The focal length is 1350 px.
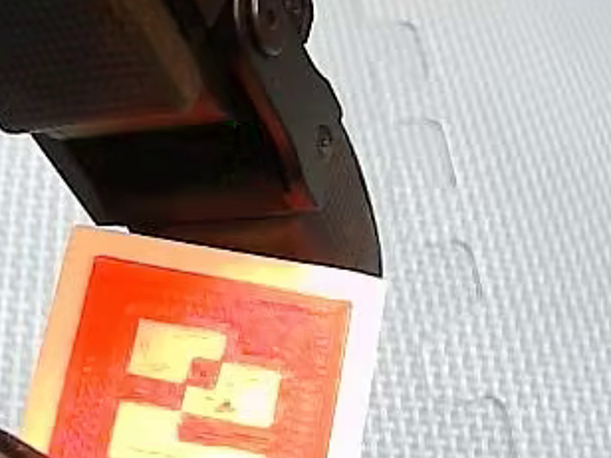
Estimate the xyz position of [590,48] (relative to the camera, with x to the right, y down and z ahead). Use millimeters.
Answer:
(103, -64, 466)

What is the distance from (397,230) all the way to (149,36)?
0.826ft

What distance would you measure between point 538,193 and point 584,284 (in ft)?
0.128

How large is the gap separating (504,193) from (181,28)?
276 millimetres

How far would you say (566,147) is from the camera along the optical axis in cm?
41.3

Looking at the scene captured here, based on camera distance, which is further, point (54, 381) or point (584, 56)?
point (584, 56)

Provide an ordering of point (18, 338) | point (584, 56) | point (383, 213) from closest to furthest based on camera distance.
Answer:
1. point (18, 338)
2. point (383, 213)
3. point (584, 56)

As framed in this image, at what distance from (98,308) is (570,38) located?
36.3 cm

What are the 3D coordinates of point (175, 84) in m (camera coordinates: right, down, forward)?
(-0.011, -0.013, 0.118)

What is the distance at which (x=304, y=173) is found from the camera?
136mm

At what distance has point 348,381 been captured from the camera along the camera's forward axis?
133 mm

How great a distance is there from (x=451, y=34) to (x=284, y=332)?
32.8 centimetres

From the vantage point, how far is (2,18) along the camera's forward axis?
0.114 m

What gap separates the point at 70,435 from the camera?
0.127 meters

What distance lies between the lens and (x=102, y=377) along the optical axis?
0.427 ft

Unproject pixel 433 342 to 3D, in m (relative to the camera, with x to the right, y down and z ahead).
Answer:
(0.032, 0.028, 0.331)

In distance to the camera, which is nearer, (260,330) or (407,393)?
(260,330)

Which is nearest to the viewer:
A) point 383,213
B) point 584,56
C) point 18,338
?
point 18,338

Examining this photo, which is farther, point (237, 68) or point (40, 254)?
point (40, 254)

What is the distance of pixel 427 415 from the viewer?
1.020 ft

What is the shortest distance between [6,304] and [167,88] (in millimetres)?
200

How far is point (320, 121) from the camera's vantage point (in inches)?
5.47

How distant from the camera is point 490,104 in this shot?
42.2 centimetres
